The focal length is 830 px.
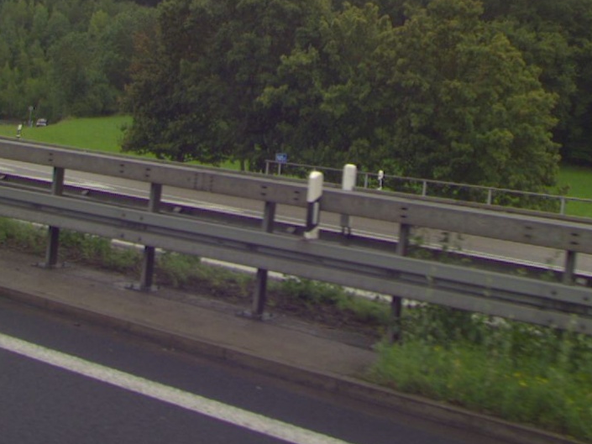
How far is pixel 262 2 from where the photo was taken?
102 feet

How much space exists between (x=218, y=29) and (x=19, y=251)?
29088 mm

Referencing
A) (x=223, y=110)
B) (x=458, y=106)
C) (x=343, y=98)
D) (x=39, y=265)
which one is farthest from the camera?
(x=223, y=110)

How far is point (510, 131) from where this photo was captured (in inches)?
1052

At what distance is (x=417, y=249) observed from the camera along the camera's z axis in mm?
7398

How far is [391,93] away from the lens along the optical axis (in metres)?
29.1

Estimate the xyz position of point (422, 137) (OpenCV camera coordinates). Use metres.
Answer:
(4.18, -2.73, 27.72)

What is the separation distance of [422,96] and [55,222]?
810 inches

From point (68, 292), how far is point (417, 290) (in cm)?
337

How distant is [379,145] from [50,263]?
71.4 ft

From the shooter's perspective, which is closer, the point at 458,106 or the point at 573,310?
the point at 573,310

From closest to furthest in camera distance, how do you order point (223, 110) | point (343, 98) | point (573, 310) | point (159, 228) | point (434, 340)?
point (573, 310)
point (434, 340)
point (159, 228)
point (343, 98)
point (223, 110)

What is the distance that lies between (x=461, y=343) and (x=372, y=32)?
25.3 m

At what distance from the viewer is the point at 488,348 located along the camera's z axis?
6.58 metres

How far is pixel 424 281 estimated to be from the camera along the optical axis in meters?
6.63

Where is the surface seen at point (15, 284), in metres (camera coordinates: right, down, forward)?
(-2.74, 0.59, 7.97)

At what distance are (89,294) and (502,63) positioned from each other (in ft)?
72.6

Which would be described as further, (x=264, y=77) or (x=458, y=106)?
(x=264, y=77)

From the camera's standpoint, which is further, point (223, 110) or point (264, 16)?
point (223, 110)

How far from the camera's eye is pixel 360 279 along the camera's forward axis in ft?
22.3

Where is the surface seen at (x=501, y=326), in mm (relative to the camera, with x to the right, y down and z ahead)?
(1621, 791, 6757)

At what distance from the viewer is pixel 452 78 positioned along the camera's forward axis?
29373mm

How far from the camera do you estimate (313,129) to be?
30.6m
